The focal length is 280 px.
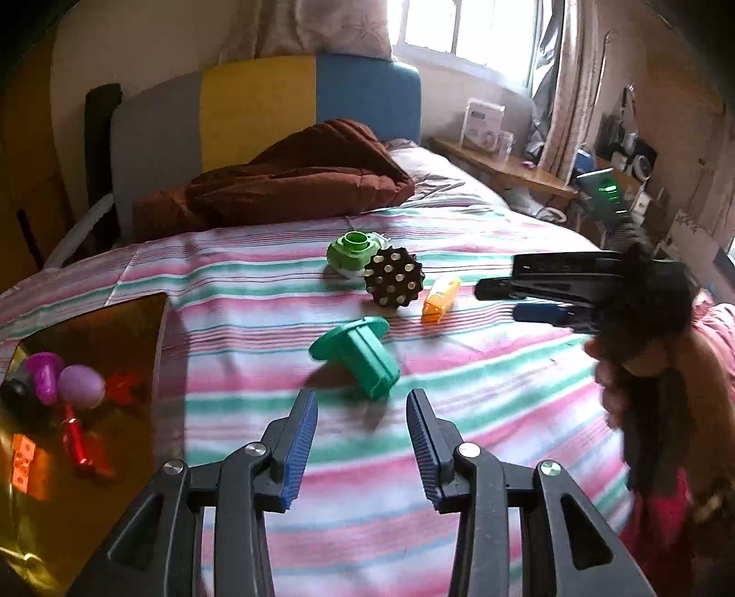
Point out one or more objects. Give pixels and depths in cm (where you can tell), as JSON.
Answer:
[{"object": "striped bedspread", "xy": [483, 413], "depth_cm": 21.6}, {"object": "gold tray", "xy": [115, 321]}, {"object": "green cup-like toy", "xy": [352, 254], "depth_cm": 30.5}, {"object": "studded brown ball", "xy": [394, 276], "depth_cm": 28.2}]

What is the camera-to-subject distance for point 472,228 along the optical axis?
0.453 m

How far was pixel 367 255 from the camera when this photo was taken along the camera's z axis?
30.8 cm

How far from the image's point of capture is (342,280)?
12.65 inches

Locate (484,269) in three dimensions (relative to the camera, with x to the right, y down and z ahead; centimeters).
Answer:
(17.5, -7.2, 37.1)

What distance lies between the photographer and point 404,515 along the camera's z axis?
0.509ft

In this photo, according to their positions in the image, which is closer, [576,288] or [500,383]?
[576,288]

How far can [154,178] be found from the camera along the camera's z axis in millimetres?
663

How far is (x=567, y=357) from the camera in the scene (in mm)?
269

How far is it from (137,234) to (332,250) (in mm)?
359

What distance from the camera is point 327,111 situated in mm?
715

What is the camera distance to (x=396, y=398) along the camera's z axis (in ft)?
0.730

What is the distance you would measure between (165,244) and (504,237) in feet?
1.869

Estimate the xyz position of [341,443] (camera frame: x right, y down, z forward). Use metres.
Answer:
(-0.015, 0.089, 0.190)

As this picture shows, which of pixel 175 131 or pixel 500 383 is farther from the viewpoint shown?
pixel 175 131

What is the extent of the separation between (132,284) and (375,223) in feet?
1.211

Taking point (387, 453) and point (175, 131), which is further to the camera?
point (175, 131)

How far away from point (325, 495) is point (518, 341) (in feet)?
0.821
